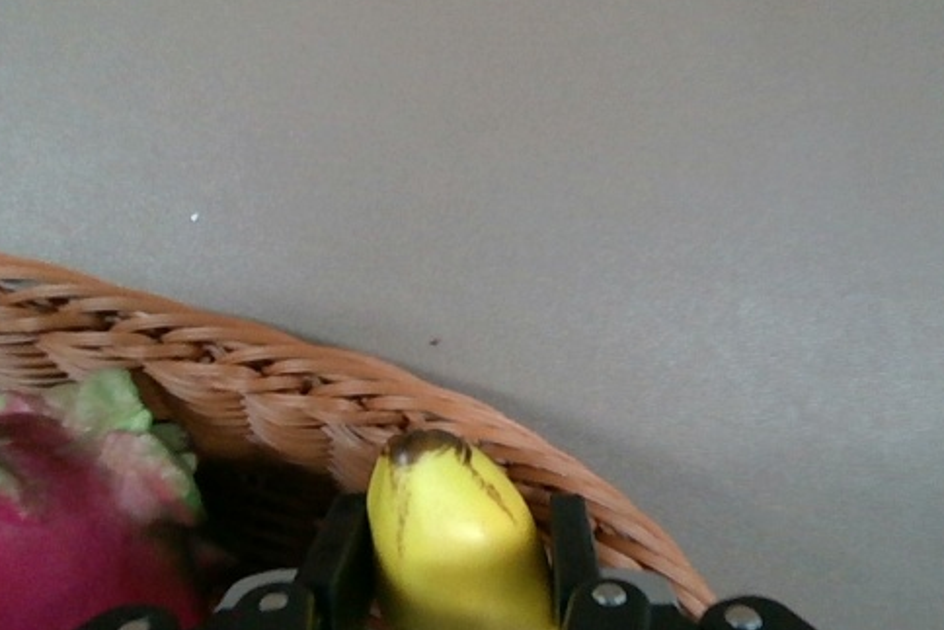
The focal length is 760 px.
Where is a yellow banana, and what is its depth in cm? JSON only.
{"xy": [461, 568], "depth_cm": 12.9}
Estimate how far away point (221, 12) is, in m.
0.242
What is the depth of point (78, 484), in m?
0.139
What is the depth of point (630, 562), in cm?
15.8
